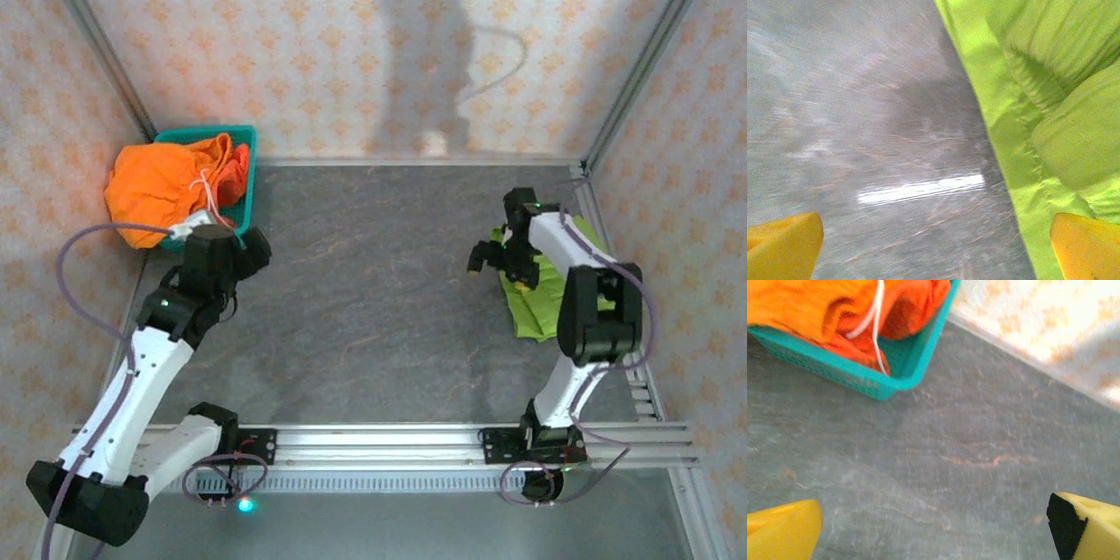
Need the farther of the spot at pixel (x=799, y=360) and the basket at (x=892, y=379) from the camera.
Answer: The spot at pixel (x=799, y=360).
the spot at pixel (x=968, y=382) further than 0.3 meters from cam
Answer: Yep.
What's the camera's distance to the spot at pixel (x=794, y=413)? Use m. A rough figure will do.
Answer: 0.33 meters.
